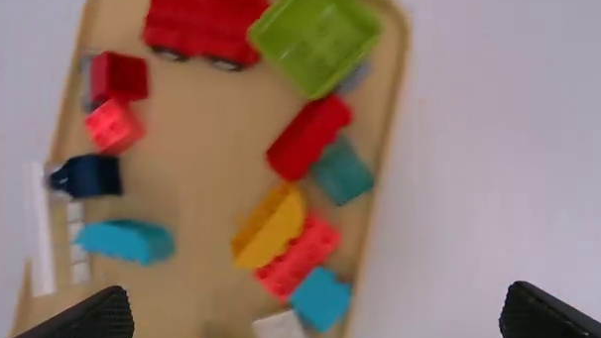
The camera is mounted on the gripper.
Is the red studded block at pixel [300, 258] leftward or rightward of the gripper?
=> Left, as far as I can tell.
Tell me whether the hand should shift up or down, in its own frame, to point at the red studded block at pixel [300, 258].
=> In the gripper's own frame, pointing straight at the red studded block at pixel [300, 258] requires the gripper to move down.
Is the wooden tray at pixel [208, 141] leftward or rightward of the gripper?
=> Left, as far as I can tell.
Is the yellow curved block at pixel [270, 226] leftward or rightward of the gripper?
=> Left, as far as I can tell.
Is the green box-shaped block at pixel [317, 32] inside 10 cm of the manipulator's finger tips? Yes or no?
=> No
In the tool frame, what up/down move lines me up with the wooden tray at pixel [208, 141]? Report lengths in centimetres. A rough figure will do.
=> The up/down move of the end effector in its own frame that lines it up with the wooden tray at pixel [208, 141] is 4 cm down.
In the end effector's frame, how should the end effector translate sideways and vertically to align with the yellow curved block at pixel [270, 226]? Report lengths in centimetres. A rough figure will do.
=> Move the gripper 3 cm left and 7 cm down.
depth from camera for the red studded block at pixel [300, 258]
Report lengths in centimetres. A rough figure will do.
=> Its depth is about 27 cm.
